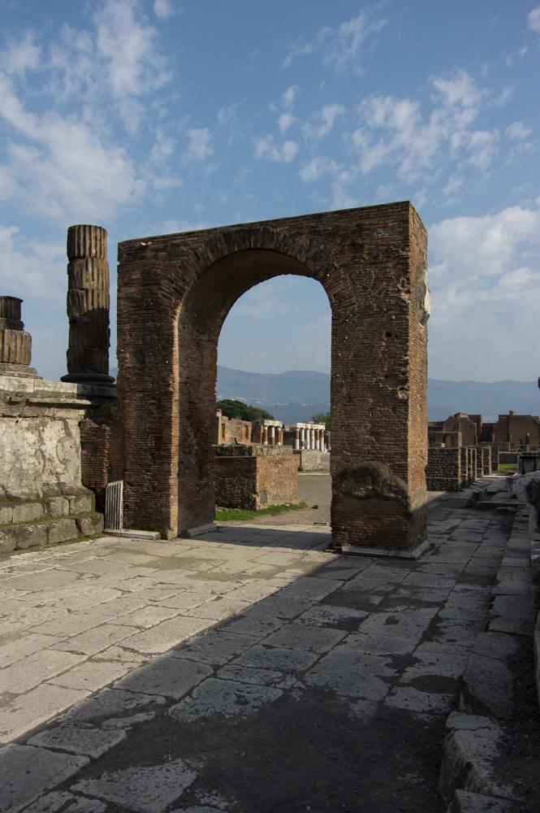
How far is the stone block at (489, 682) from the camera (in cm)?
316.0
